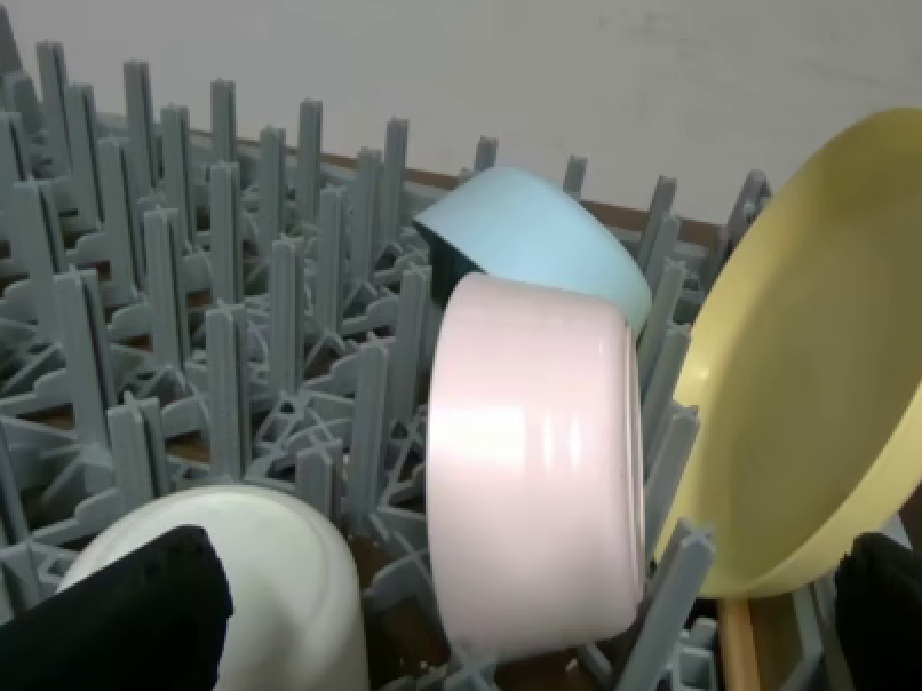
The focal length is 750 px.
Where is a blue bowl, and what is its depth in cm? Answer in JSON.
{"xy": [538, 248], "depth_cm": 29.0}
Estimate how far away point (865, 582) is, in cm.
8.9
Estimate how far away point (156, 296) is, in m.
0.320
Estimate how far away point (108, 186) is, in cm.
35.8
